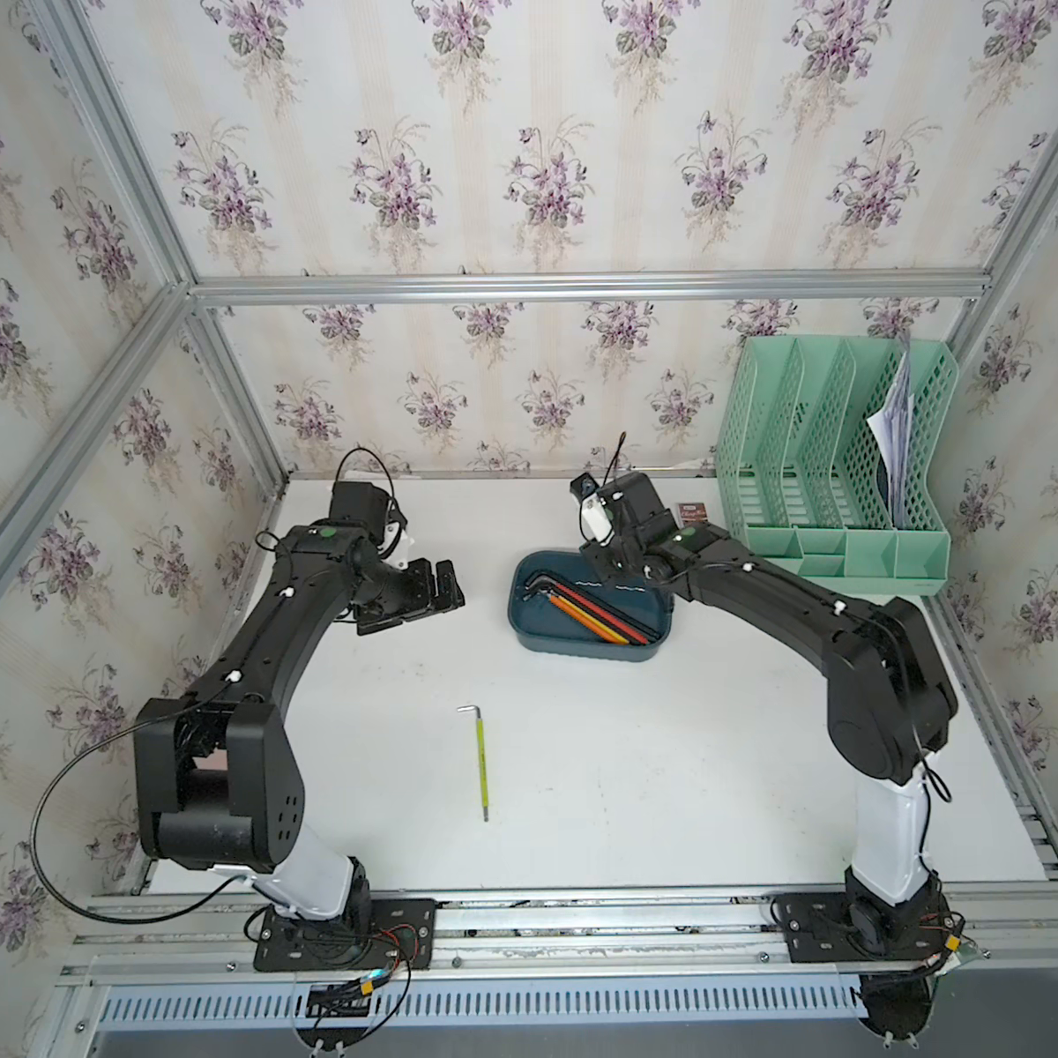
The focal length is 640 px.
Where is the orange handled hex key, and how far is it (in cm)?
(588, 624), 100.7 cm
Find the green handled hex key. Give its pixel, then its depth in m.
(484, 771), 0.869 m
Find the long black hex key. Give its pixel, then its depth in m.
(540, 572), 1.049 m
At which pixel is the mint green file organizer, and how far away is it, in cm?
(838, 459), 124.8 cm
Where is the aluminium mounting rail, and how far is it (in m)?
(696, 935), 0.758 m
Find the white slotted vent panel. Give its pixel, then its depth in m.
(769, 999), 0.709 m
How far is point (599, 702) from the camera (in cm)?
92.7
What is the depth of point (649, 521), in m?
0.73
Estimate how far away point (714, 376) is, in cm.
113.6
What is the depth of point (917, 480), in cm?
112.4
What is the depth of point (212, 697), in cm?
45.7
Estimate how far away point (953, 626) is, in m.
1.08
